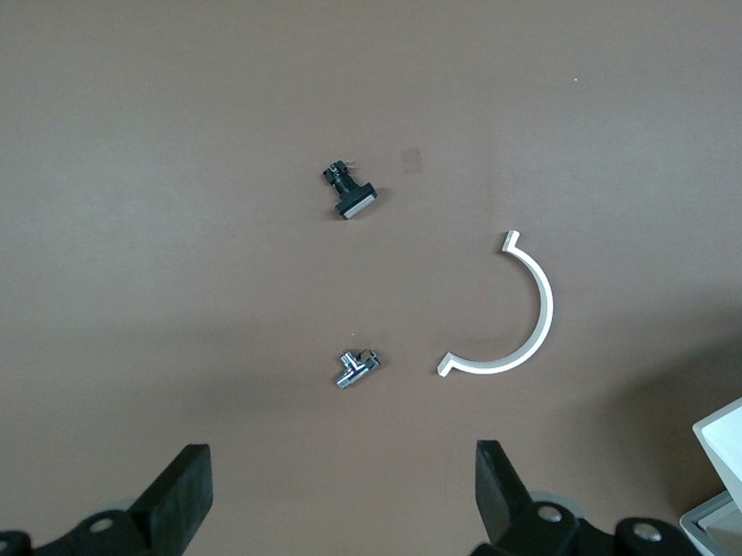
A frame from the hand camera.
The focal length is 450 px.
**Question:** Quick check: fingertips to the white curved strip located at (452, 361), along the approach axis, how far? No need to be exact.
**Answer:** 0.37 metres

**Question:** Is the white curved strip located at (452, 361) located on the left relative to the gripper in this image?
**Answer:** no

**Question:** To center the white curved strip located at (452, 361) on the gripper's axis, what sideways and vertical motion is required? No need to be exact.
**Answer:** 0.10 metres to the right; 0.07 metres down

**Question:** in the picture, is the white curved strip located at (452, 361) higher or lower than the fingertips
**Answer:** higher

